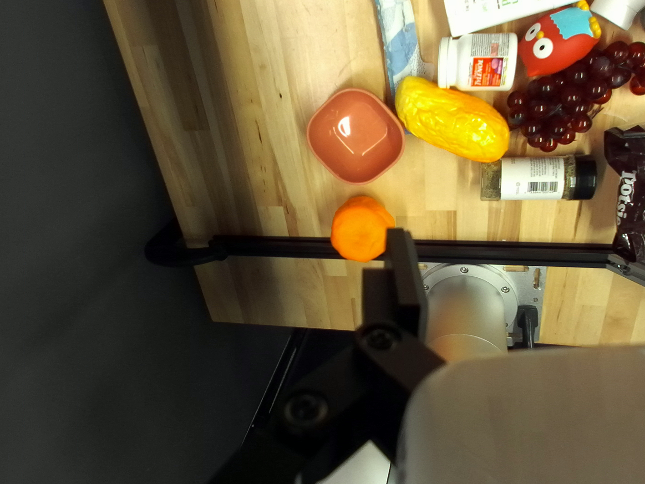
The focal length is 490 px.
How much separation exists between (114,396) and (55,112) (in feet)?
1.091

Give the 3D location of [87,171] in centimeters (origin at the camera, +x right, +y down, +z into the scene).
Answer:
(-26.3, -7.9, 56.0)

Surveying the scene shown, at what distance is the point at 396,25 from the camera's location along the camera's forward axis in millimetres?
450

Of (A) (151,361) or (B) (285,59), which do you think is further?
(A) (151,361)

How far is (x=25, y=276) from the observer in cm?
48.9

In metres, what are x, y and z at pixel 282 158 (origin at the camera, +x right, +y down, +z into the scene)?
(-0.046, -0.098, 0.573)

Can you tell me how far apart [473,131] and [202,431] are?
61.7 centimetres

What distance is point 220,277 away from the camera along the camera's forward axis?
2.304ft

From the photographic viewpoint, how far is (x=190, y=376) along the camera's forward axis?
0.744m

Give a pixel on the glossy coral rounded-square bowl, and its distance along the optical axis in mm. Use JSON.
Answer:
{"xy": [357, 134], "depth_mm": 519}

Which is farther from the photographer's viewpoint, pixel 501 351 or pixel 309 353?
pixel 309 353

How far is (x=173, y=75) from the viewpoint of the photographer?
21.79 inches

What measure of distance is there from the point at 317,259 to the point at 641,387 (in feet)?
1.875

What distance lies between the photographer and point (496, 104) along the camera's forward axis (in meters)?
0.471

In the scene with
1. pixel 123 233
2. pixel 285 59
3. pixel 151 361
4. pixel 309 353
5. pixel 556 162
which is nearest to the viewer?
pixel 556 162

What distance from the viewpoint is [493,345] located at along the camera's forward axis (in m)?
0.473

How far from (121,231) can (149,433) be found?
0.274 m

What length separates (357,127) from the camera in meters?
0.515
